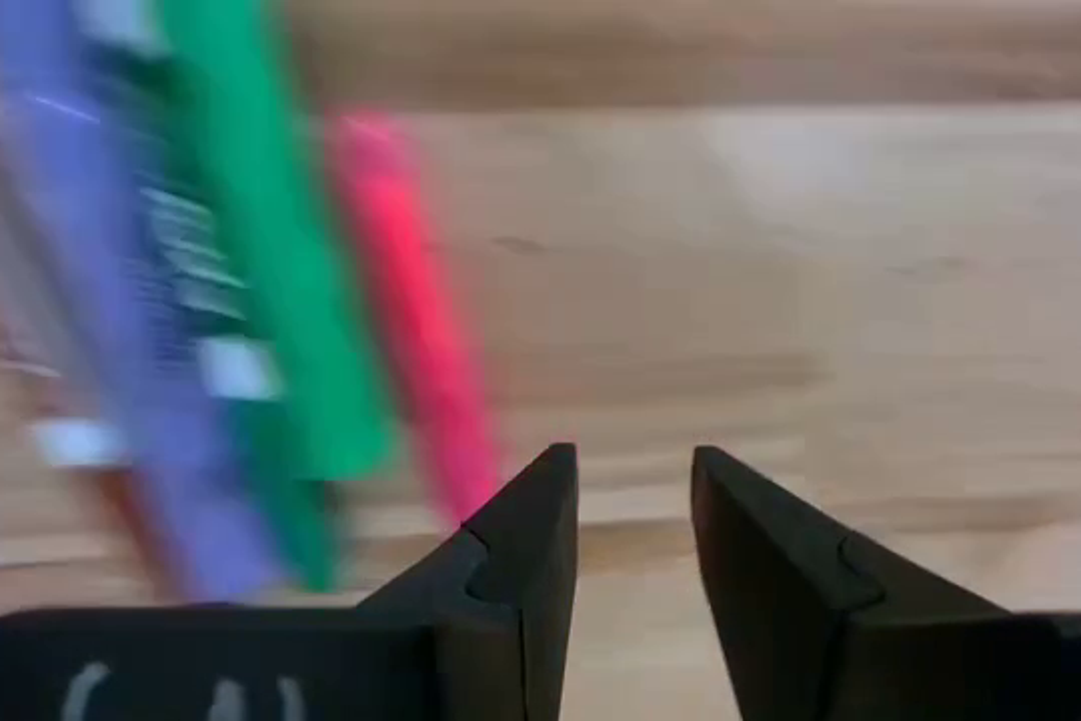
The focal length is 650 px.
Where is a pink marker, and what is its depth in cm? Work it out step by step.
Location: (417, 301)
Edge pixels: (375, 329), (451, 304)
Span in the image = sqrt((451 - 375)^2 + (329 - 304)^2) = 80 px
Actual span: about 1.5 cm
Distance = focal length * actual span / span in the image = 650 * 1.5 / 80 = 12.2 cm
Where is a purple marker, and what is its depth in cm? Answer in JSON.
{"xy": [103, 301], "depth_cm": 11.0}
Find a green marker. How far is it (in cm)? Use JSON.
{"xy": [269, 261], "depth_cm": 11.0}
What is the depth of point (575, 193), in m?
0.12
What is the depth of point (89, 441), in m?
0.14
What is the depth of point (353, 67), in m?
0.11
